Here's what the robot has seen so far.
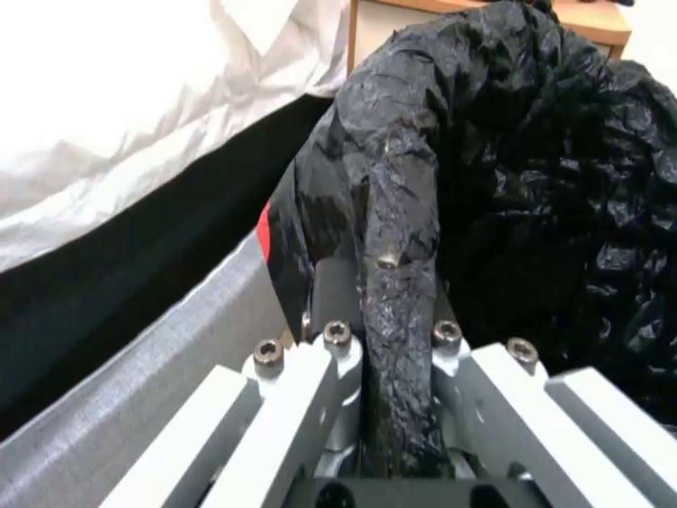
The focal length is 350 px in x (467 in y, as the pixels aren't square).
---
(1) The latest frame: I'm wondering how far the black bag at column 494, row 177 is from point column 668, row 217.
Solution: 87 millimetres
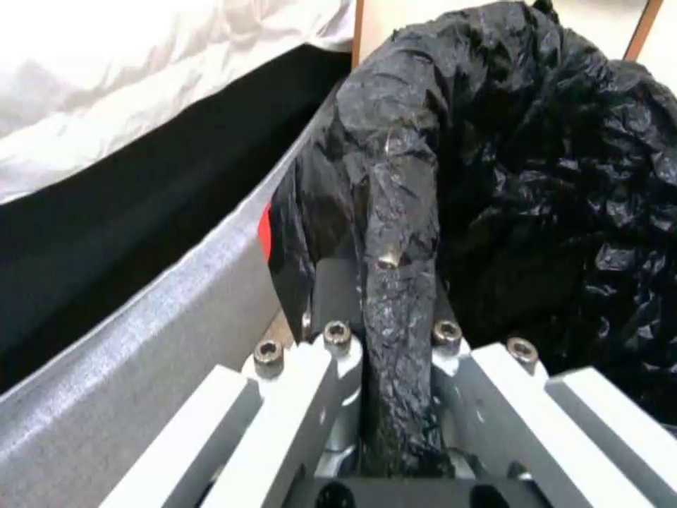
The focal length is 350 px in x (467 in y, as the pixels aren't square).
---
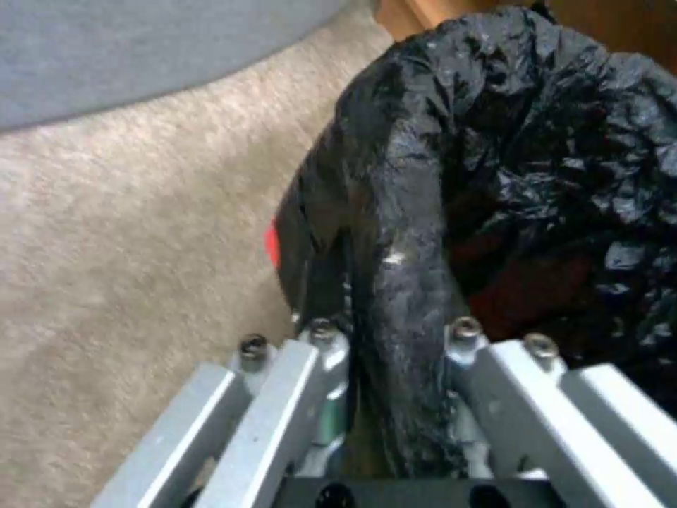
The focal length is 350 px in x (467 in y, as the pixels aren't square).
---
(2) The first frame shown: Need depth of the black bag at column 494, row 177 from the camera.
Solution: 177 millimetres
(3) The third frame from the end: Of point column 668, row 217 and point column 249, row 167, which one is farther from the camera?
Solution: Point column 249, row 167
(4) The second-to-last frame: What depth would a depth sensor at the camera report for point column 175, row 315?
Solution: 387 millimetres
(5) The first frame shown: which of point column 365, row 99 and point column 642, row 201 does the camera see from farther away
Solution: Point column 642, row 201
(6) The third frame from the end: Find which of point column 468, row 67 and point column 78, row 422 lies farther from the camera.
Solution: Point column 78, row 422
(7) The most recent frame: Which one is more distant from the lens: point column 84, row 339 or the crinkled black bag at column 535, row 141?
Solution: Point column 84, row 339
